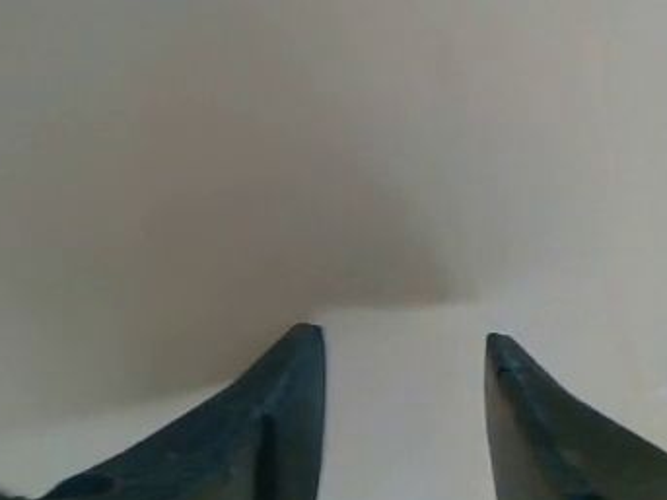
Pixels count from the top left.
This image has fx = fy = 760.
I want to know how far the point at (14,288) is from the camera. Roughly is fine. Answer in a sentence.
The point at (14,288) lies at roughly 14cm from the camera.
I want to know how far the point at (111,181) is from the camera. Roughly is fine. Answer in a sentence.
The point at (111,181) lies at roughly 14cm from the camera.
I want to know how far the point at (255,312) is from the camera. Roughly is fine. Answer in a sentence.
The point at (255,312) lies at roughly 15cm from the camera.
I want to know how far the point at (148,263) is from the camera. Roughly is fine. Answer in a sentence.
The point at (148,263) lies at roughly 14cm from the camera.
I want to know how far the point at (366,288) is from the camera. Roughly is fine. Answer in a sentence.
The point at (366,288) lies at roughly 15cm from the camera.
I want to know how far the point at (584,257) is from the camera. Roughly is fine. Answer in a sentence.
The point at (584,257) lies at roughly 17cm from the camera.
